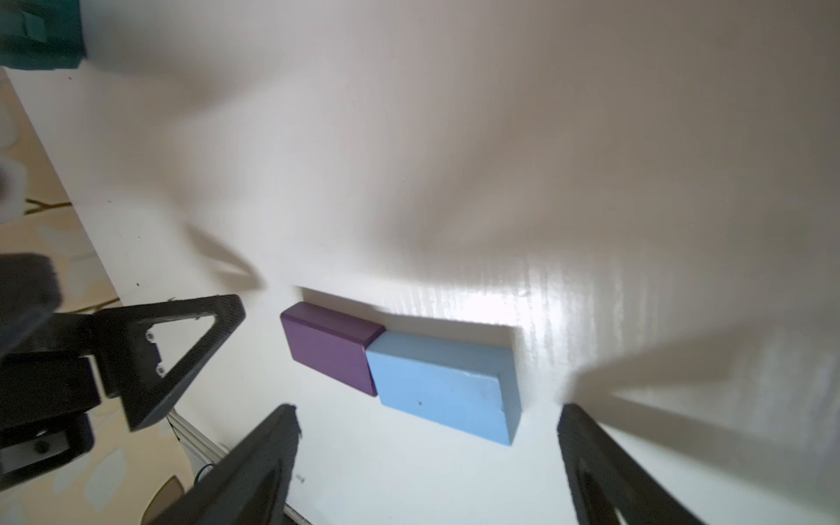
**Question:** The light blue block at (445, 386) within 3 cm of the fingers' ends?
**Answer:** yes

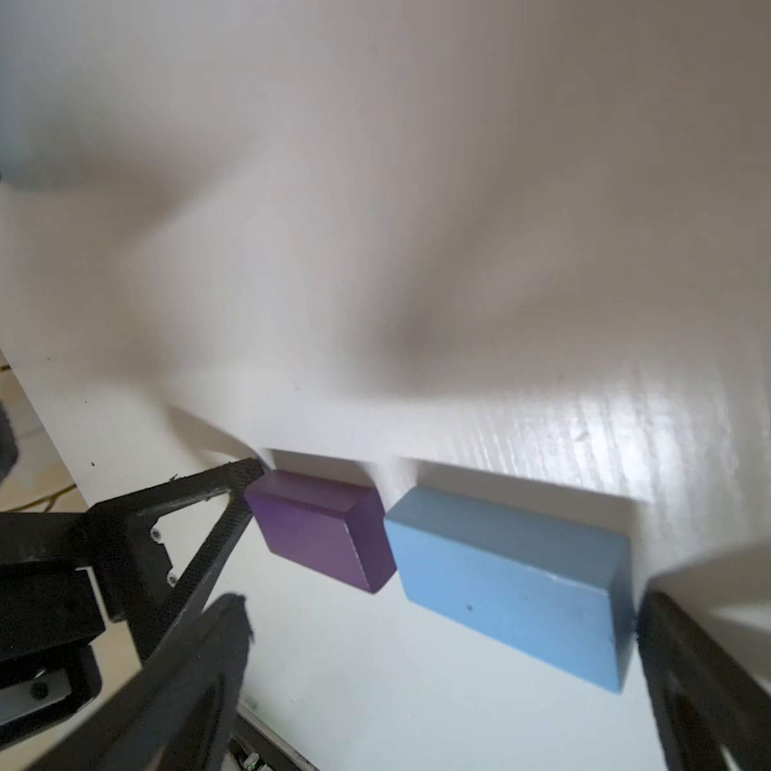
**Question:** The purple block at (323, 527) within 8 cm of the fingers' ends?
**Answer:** yes

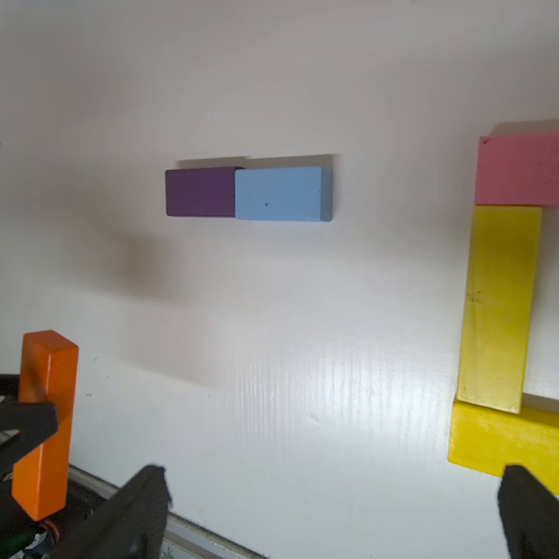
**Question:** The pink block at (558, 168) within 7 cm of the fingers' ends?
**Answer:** no

